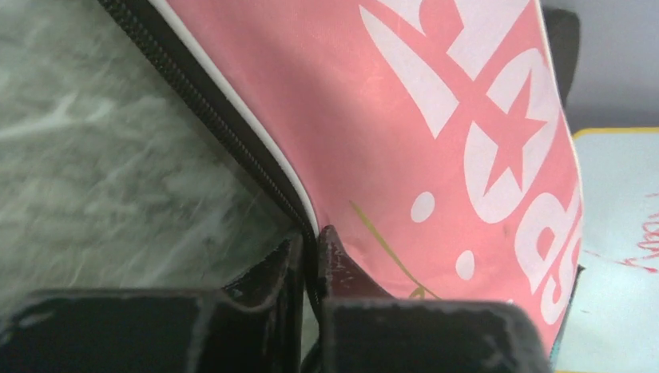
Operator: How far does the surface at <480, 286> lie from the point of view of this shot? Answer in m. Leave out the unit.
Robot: 0.213
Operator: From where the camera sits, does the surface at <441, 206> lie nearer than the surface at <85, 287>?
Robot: no
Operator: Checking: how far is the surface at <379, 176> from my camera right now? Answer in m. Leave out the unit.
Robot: 0.146
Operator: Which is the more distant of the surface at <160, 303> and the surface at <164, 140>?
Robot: surface at <164, 140>
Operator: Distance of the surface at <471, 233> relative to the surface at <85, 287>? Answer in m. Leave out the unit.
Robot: 0.181
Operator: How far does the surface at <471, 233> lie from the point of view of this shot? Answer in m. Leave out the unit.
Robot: 0.197
